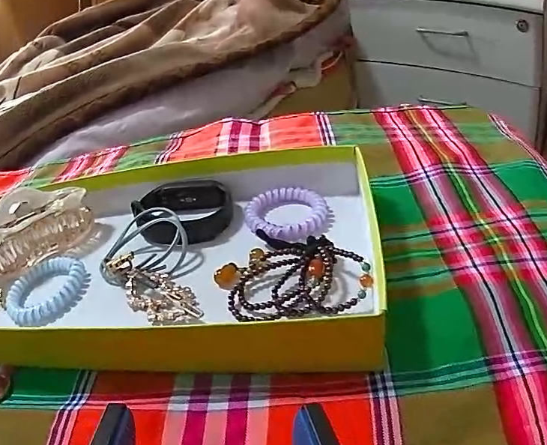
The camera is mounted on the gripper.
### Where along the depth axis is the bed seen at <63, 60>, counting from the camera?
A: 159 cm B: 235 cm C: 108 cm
C

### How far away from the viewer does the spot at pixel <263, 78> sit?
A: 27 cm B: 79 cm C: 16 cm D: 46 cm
B

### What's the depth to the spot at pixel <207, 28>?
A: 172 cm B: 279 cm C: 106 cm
C

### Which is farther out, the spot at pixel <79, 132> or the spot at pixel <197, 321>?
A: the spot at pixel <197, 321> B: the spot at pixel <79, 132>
B

